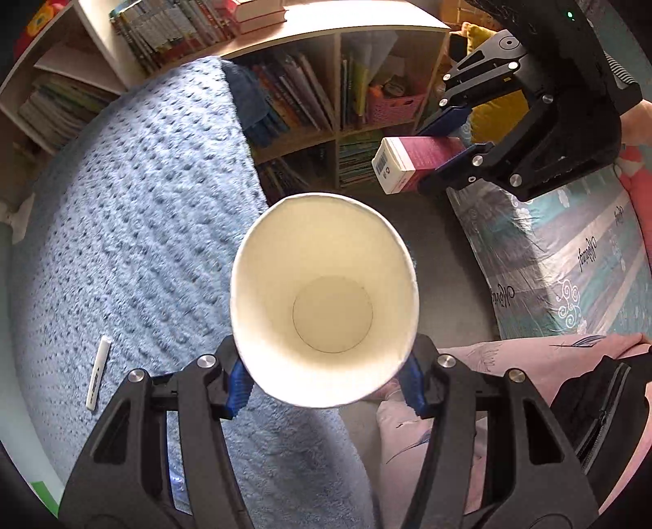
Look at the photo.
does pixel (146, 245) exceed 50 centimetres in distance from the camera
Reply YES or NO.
NO
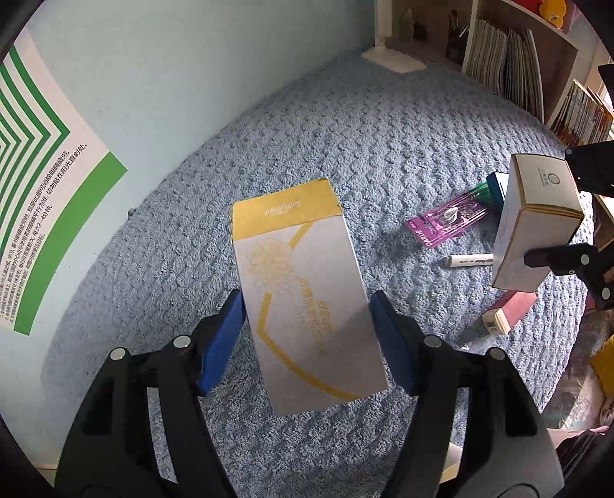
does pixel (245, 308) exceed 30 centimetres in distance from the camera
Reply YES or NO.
NO
